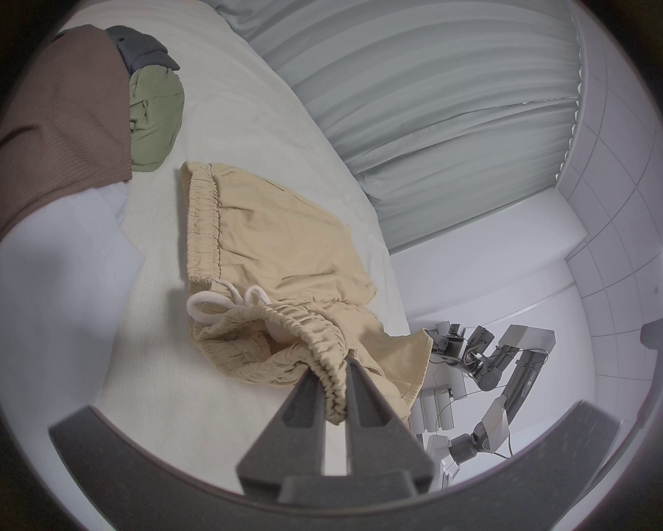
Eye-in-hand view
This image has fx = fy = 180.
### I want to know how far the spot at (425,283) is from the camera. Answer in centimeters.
203.1 centimeters.

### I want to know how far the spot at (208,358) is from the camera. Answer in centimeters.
10.5 centimeters.

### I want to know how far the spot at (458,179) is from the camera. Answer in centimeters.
132.8 centimeters.

